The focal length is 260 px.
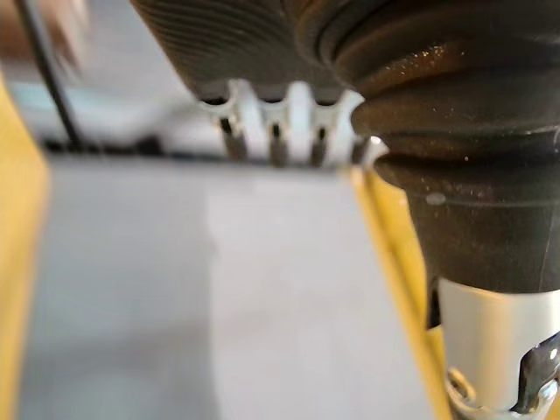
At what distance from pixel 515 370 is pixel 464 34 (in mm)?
111

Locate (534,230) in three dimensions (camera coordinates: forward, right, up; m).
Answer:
(0.068, 0.063, -0.003)

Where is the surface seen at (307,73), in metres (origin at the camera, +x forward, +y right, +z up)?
(0.097, 0.007, 0.053)

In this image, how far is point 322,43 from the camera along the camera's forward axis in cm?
6.8

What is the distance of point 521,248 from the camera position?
7.1 centimetres

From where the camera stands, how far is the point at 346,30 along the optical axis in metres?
0.063

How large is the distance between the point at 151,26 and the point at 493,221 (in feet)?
0.372

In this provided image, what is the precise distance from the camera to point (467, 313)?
93mm

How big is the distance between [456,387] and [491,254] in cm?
7.7

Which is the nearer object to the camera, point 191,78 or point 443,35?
point 443,35

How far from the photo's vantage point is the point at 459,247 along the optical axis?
8.2 centimetres

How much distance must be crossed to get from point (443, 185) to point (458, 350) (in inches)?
3.00

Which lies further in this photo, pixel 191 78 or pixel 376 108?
pixel 191 78

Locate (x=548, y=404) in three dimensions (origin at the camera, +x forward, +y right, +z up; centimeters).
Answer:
(12.2, 12.3, -8.8)

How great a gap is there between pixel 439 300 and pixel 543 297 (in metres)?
0.031

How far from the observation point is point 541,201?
61mm

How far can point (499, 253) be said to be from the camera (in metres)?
0.075

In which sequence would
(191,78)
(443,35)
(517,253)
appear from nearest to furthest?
(443,35)
(517,253)
(191,78)

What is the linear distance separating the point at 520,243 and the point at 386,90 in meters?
0.054

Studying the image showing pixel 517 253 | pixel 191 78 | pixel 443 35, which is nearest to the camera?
pixel 443 35

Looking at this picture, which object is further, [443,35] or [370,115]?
[370,115]

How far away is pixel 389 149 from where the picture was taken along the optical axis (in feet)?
0.266

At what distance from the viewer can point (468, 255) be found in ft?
0.266
